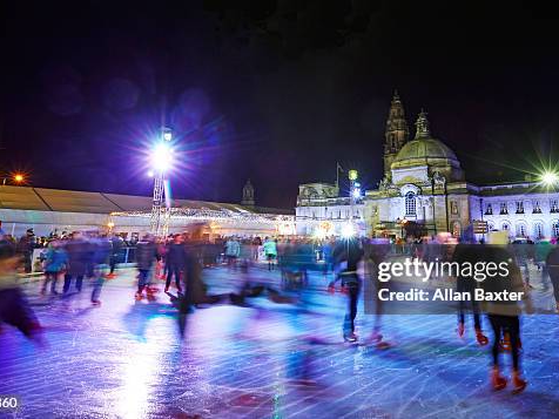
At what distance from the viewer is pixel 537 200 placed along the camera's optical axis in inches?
2054

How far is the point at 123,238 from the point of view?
2768 centimetres

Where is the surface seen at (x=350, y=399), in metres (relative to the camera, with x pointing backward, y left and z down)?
(-4.19, -0.82, 2.19)

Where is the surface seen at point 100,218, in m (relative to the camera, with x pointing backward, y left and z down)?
(-47.68, 22.45, 1.20)

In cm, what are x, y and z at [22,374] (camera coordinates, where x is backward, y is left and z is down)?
(-517, 345, 224)

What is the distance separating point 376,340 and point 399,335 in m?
0.80

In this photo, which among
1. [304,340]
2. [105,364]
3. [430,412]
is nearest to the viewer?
[430,412]

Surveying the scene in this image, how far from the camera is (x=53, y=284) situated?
12.8 m

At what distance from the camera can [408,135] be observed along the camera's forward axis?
226ft

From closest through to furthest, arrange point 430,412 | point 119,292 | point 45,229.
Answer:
point 430,412 < point 119,292 < point 45,229

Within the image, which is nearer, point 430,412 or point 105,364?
point 430,412

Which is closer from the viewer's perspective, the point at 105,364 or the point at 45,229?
the point at 105,364

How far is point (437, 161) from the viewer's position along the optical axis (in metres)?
57.5

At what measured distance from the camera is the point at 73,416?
155 inches

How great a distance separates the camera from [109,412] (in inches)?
158

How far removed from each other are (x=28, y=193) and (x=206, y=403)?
166ft

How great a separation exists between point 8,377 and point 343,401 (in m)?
4.39

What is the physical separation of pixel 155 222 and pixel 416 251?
17690 millimetres

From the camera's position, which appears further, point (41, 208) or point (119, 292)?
point (41, 208)

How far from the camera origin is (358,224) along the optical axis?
62823 millimetres

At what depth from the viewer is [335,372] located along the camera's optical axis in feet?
16.7

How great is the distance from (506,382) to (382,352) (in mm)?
1871

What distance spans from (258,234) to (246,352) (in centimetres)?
5208
